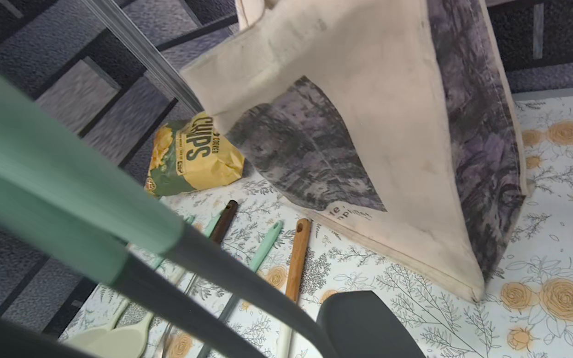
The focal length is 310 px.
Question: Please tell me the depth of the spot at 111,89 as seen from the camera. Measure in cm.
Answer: 81 cm.

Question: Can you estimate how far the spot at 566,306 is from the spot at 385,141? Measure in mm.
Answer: 227 mm.

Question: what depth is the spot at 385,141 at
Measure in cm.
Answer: 25 cm.

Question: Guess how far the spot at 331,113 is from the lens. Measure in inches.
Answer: 10 in.

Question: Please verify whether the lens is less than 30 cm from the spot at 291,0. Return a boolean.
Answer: True

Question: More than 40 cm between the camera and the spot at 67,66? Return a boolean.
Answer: True

